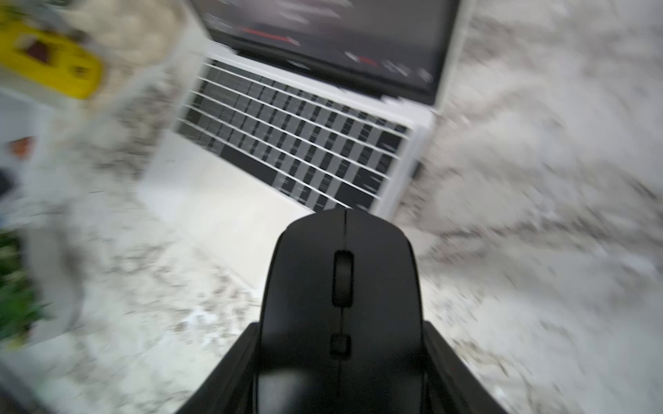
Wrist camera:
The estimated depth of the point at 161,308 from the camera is 26cm.
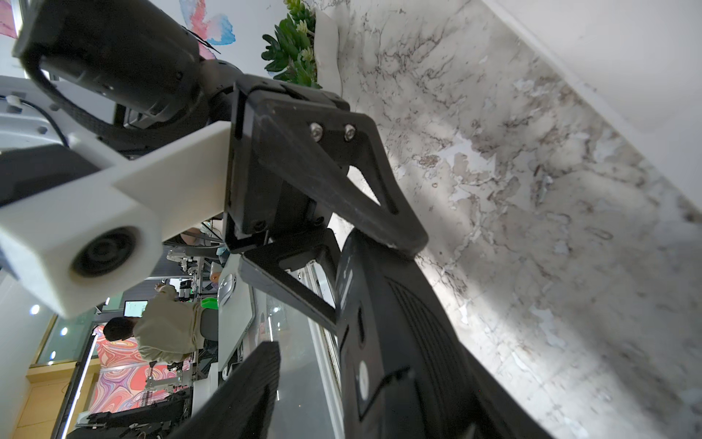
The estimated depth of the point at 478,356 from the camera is 14cm.
